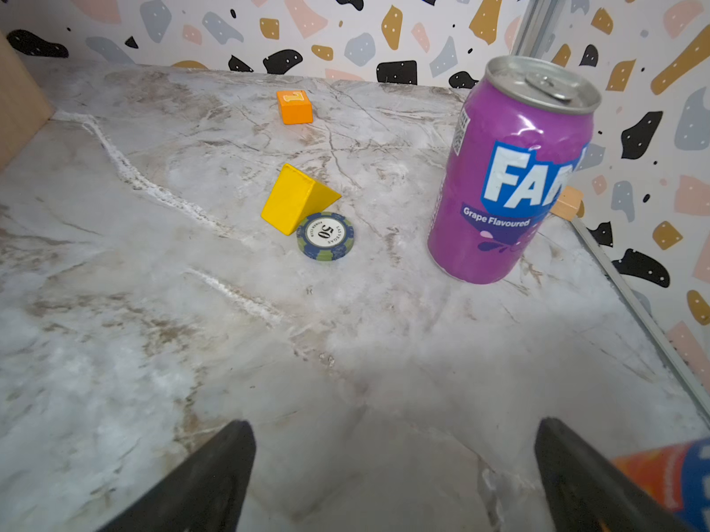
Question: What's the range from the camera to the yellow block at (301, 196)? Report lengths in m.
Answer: 0.210 m.

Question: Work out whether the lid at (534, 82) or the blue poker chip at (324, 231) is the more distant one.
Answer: The blue poker chip.

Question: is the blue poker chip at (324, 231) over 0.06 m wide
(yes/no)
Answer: No.

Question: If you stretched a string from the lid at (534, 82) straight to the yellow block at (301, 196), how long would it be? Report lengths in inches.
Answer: 6.0 in.

